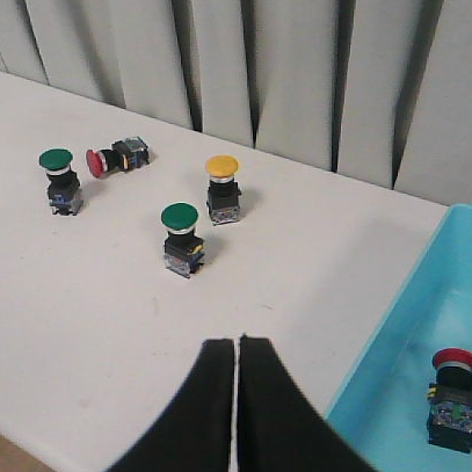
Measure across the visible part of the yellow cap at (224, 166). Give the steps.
Physical span ≈ 3.8 cm
Opposite edges: (205, 166), (238, 166)
Span in pixels = 238 - 205 = 33 px
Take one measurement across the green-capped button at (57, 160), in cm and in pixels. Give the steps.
Physical span ≈ 3.7 cm
Opposite edges: (40, 160), (71, 160)
Span in pixels = 71 - 40 = 31 px
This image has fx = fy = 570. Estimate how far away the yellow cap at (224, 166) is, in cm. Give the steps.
Distance = focal length * physical span / span in pixels = 570 * 3.8 / 33 = 65.6 cm
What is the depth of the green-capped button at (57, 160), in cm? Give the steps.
Distance = focal length * physical span / span in pixels = 570 * 3.7 / 31 = 68.0 cm
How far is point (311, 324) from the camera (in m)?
0.581
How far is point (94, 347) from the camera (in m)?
0.563
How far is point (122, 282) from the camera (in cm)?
62.8
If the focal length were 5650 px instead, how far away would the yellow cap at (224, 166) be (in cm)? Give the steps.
Distance = focal length * physical span / span in pixels = 5650 * 3.8 / 33 = 650.6 cm
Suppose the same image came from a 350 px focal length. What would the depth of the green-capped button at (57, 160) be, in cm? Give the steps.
Distance = focal length * physical span / span in pixels = 350 * 3.7 / 31 = 41.8 cm
